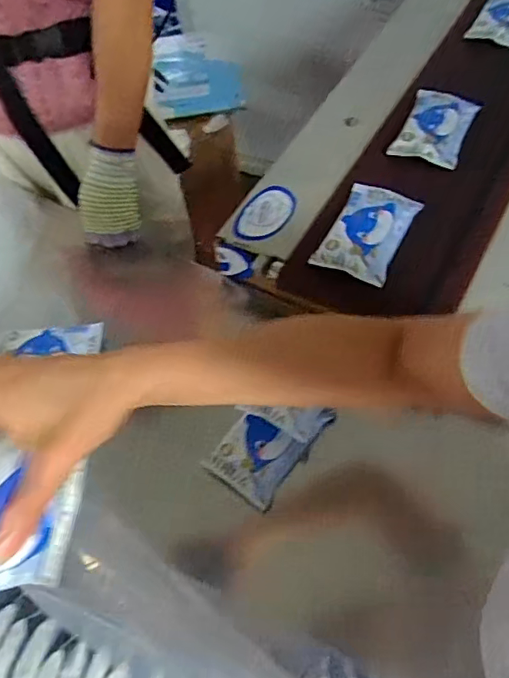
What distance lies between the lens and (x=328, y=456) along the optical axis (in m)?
0.738

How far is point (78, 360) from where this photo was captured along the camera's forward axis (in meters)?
0.300

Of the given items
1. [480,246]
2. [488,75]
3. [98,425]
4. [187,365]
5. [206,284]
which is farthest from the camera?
[206,284]

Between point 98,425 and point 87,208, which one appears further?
point 87,208

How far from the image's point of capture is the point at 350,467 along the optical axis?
2.421 feet

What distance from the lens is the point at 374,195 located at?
65.6 centimetres

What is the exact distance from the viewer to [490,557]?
69.4 cm

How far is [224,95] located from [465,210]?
77.8 cm

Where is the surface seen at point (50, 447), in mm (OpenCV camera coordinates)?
(-107, 57, 274)

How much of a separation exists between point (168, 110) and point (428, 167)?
75.4 cm

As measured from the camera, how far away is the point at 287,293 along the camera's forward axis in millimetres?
711

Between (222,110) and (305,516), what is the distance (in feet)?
3.134

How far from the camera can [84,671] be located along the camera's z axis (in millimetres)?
364

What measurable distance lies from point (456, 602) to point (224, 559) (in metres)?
0.315

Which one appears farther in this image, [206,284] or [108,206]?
[206,284]

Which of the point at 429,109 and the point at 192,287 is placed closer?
the point at 429,109

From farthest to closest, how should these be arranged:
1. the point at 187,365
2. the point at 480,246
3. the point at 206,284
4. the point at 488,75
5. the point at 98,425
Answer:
the point at 206,284
the point at 488,75
the point at 480,246
the point at 187,365
the point at 98,425

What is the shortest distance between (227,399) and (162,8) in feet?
6.730

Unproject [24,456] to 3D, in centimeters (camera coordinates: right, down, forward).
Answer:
(-11.6, 6.0, 26.2)

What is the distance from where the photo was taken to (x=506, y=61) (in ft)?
2.638

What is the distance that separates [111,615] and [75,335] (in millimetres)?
381

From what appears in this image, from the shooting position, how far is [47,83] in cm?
67.9

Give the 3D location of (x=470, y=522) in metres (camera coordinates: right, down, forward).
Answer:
(0.293, 0.248, 0.707)
